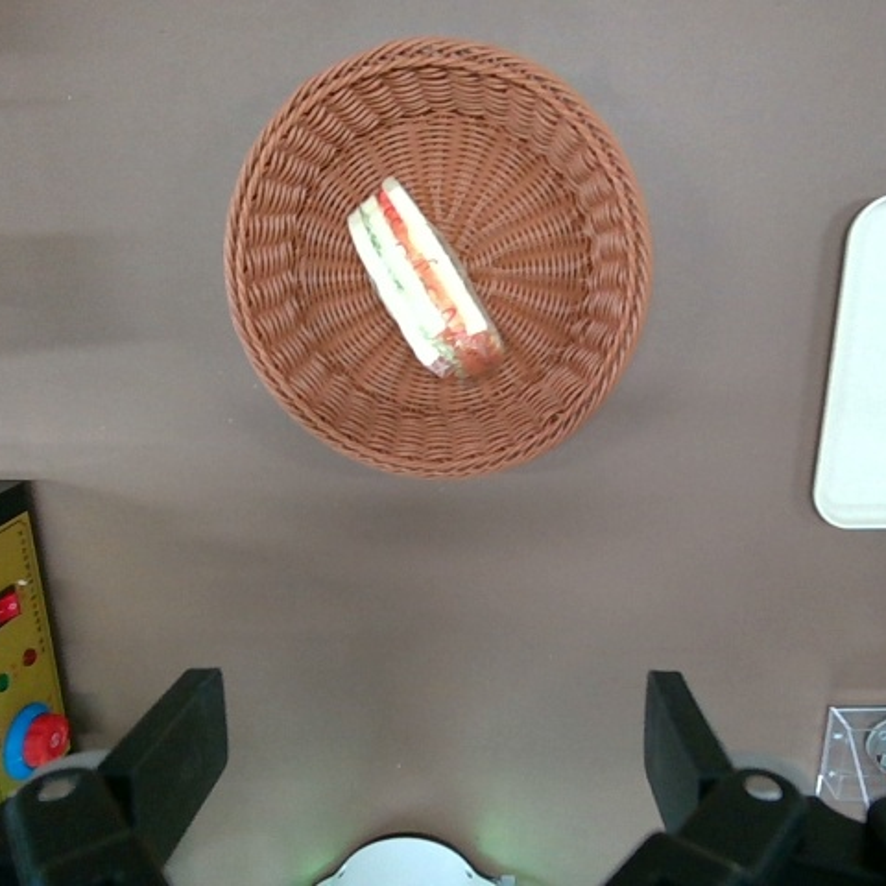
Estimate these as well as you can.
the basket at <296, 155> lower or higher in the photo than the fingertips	higher
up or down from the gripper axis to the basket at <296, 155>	up
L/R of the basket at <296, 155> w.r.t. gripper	left
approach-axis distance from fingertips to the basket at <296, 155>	0.363 m
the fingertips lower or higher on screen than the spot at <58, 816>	higher
